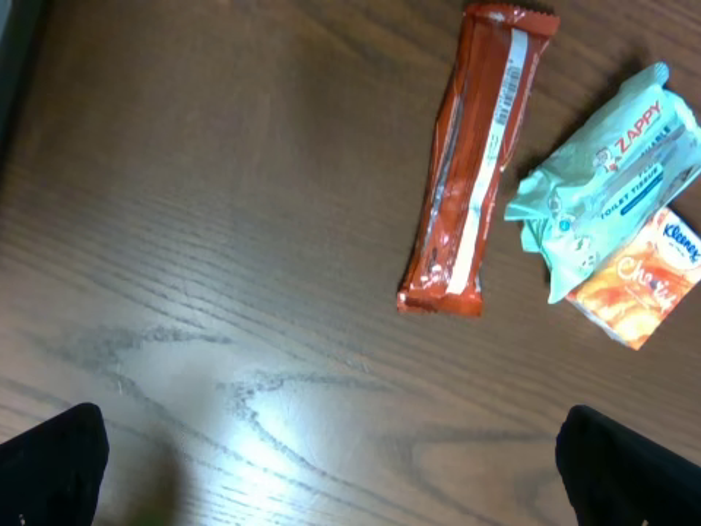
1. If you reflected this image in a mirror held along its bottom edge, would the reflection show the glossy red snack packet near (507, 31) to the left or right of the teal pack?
left
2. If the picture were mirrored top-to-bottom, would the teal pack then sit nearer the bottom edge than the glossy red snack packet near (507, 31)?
no
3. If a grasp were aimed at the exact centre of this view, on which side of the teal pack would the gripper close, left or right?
left
